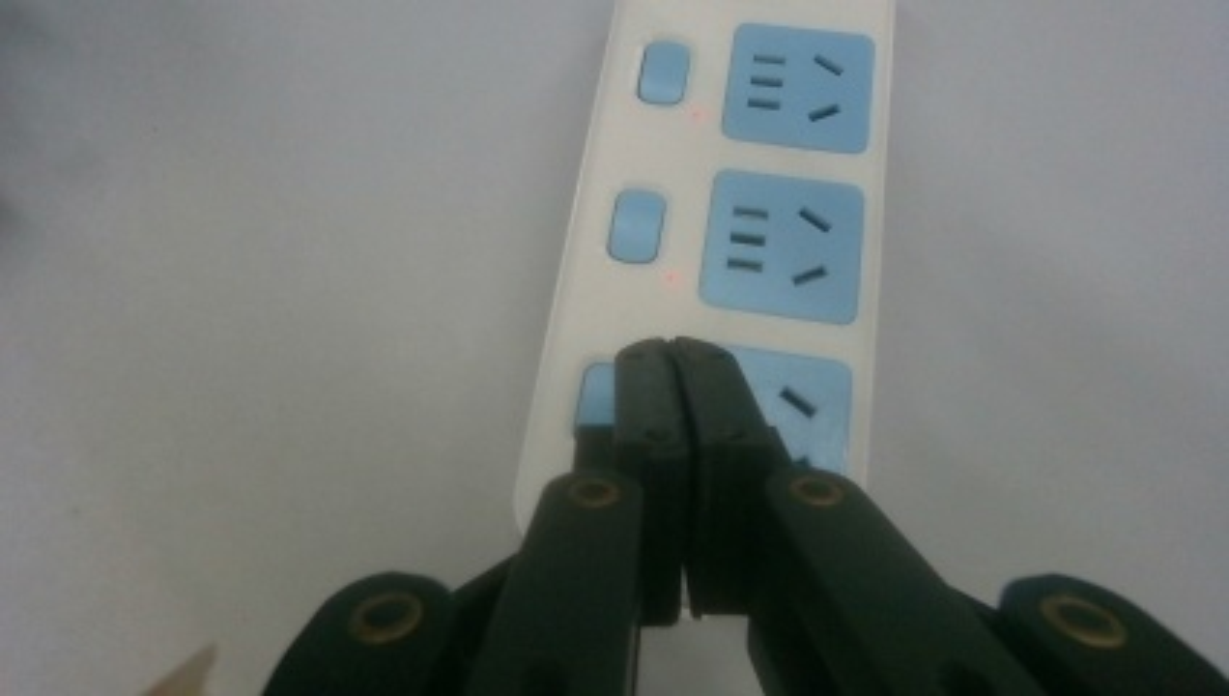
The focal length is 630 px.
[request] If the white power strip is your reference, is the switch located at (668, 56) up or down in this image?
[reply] up
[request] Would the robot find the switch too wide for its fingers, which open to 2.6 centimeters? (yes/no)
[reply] no
